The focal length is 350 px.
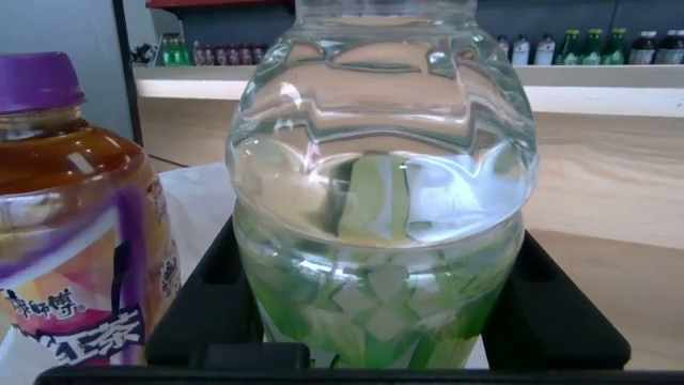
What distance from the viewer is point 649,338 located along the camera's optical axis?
26.5cm

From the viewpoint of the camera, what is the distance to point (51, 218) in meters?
0.111

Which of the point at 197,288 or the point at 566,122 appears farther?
the point at 566,122

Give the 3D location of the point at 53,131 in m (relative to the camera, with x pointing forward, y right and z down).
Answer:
(0.120, -0.100, -0.021)

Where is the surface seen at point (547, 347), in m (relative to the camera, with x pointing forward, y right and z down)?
(0.065, 0.038, 0.029)

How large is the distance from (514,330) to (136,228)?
128 millimetres

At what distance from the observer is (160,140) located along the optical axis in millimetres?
533

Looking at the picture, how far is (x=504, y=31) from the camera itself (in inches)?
63.25

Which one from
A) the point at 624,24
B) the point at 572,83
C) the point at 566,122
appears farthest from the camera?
the point at 624,24

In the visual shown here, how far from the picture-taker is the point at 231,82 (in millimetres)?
351

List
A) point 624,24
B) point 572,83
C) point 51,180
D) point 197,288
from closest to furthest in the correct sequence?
point 197,288
point 51,180
point 572,83
point 624,24

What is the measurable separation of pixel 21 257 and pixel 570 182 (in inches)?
16.96

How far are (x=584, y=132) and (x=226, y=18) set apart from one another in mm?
1970

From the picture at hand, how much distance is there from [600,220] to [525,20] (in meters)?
1.530

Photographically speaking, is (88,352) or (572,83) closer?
(88,352)

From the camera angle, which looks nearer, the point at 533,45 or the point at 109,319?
the point at 109,319

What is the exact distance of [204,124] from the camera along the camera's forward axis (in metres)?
0.489

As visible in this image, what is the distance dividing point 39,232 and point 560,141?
0.408 metres

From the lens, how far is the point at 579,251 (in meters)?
0.362

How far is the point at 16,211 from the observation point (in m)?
0.110

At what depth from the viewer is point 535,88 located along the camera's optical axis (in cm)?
26.4

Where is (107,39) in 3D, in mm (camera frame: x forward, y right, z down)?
(356, -241, -156)

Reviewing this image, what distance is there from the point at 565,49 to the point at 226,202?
1690 millimetres
